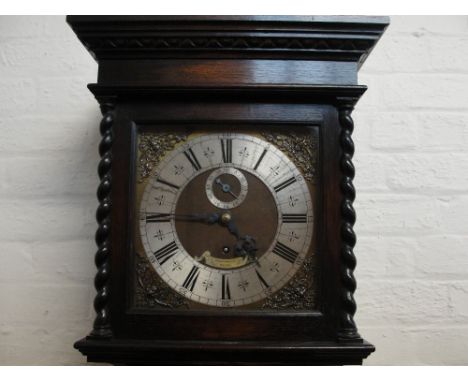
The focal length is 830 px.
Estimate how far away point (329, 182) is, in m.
1.251
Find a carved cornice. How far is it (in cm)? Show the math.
Pixel: (229, 37)
Edge pixels: (73, 28), (379, 37)
Apparent size = √((379 - 73)² + (37 - 28)²) = 306 px
True size ≈ 45.8 cm
Distance = focal length × true size / apparent size = 830 × 45.8 / 306 = 124.2 cm
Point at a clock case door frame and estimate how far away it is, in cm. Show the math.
Pixel: (224, 317)
Edge pixels: (212, 103), (234, 339)
Apparent size = √((234 - 212)² + (339 - 103)²) = 237 px
True size ≈ 35.3 cm
Distance = focal length × true size / apparent size = 830 × 35.3 / 237 = 123.6 cm
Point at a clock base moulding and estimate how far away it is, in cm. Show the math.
Pixel: (222, 353)
Edge pixels: (75, 347), (372, 350)
Apparent size = √((372 - 75)² + (350 - 347)²) = 297 px
True size ≈ 42.9 cm
Distance = focal length × true size / apparent size = 830 × 42.9 / 297 = 119.9 cm
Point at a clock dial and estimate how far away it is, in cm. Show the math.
Pixel: (225, 220)
Edge pixels: (187, 298), (265, 142)
Apparent size = √((265 - 187)² + (298 - 142)²) = 174 px
True size ≈ 26.2 cm
Distance = focal length × true size / apparent size = 830 × 26.2 / 174 = 125.0 cm
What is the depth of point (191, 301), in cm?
123.3
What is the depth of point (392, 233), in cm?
144.0
